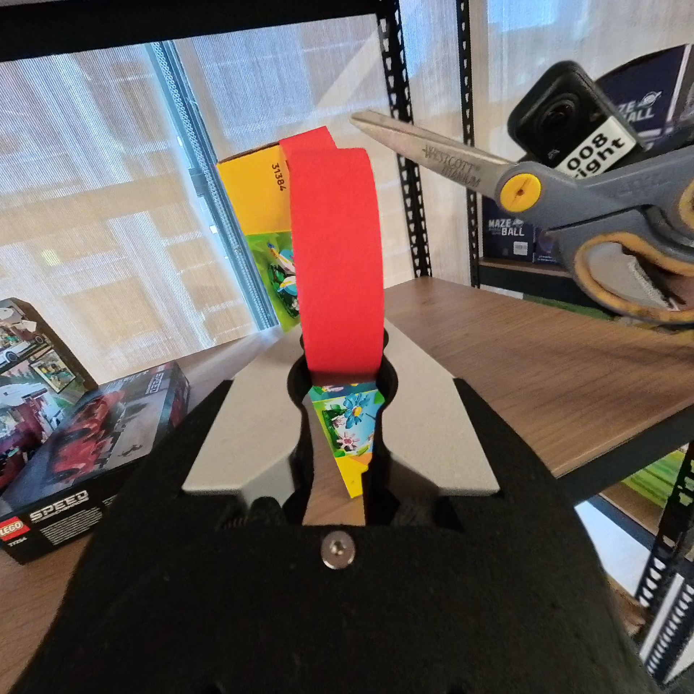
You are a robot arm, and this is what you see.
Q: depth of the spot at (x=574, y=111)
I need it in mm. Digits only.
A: 190
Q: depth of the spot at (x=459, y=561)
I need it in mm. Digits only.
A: 49
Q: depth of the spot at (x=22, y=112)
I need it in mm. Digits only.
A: 480
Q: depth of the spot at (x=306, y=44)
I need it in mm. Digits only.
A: 563
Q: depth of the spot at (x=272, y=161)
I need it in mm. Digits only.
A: 148
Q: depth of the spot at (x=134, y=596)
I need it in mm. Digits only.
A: 45
